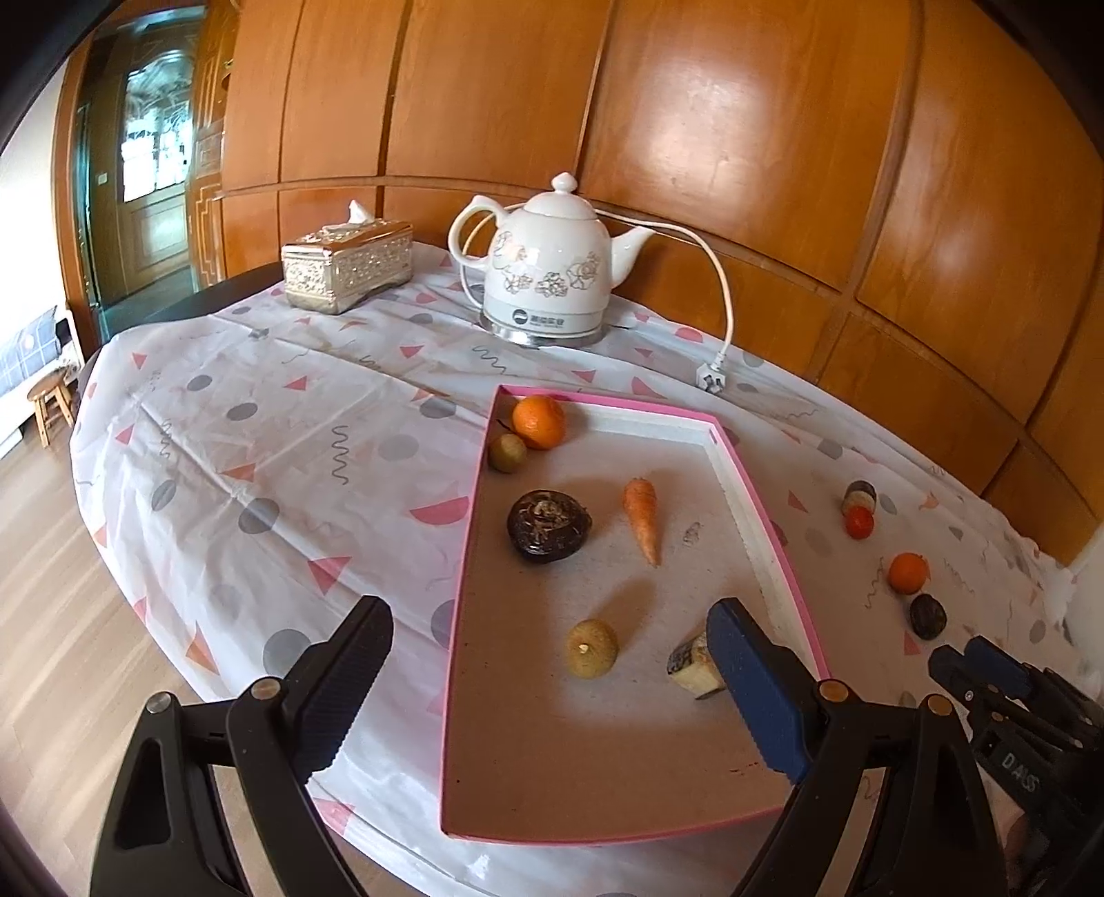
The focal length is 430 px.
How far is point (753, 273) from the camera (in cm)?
44.4
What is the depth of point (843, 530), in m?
0.32
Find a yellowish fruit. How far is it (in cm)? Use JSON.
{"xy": [592, 647], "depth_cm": 17.9}
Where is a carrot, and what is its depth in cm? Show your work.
Location: (642, 521)
Opposite edges: (637, 477), (647, 561)
Span in the image = √((647 − 637)² + (561 − 477)²) = 85 px
True span ≈ 5.5 cm
Distance = focal length × true span ÷ span in the image = 430 × 5.5 ÷ 85 = 27.8 cm
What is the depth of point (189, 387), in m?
0.31
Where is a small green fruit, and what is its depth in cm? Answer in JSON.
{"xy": [509, 454], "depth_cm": 27.7}
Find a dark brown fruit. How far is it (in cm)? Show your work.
Location: (549, 523)
Opposite edges: (518, 498), (574, 553)
Span in the image = √((574 − 518)² + (553 − 498)²) = 78 px
True span ≈ 4.4 cm
Distance = focal length × true span ÷ span in the image = 430 × 4.4 ÷ 78 = 24.3 cm
